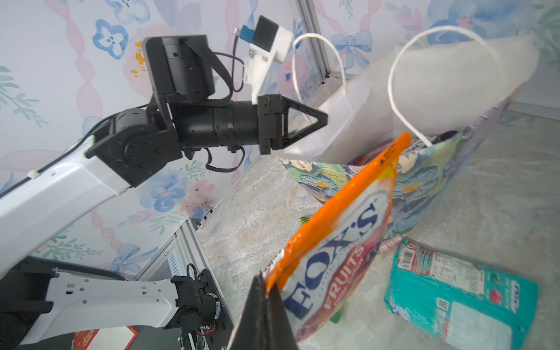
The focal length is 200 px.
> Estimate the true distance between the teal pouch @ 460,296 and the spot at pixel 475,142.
8.8 inches
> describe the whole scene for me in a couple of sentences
two robot arms are working over a pale grey surface, with a bag with white handles and some shiny packets on it. behind them is a backdrop with a pastel pattern of flowers and ribbons.
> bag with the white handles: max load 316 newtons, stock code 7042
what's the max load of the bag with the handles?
the bag's max load is 316 newtons.
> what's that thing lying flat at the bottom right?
a teal packet
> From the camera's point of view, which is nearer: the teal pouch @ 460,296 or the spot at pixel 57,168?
The spot at pixel 57,168
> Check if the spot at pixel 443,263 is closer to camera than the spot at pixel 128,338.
Yes
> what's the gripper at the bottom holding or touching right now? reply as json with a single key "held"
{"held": "orange and white fox's fruits packet"}
